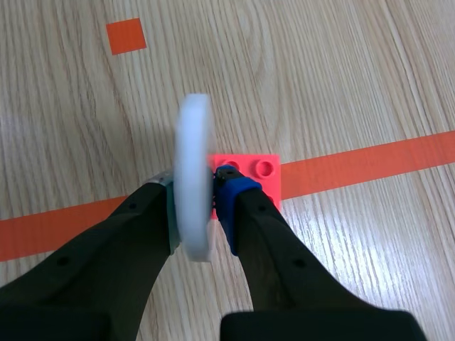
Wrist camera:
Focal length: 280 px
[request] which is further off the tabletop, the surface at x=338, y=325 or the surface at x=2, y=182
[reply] Of the surface at x=338, y=325 and the surface at x=2, y=182, the surface at x=338, y=325 is higher.
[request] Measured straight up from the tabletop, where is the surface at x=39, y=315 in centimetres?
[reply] Relative to the tabletop, the height of the surface at x=39, y=315 is 10.5 centimeters.
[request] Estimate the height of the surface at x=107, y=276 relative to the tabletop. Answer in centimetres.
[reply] Relative to the tabletop, the height of the surface at x=107, y=276 is 7.9 centimeters.
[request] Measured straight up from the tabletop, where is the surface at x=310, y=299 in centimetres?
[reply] Measured up from the tabletop, the surface at x=310, y=299 is at 10.0 centimeters.
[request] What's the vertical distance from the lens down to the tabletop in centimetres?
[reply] The camera is 15.6 centimeters above the tabletop.
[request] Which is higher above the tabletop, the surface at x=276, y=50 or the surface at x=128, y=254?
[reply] The one that's higher is the surface at x=128, y=254.
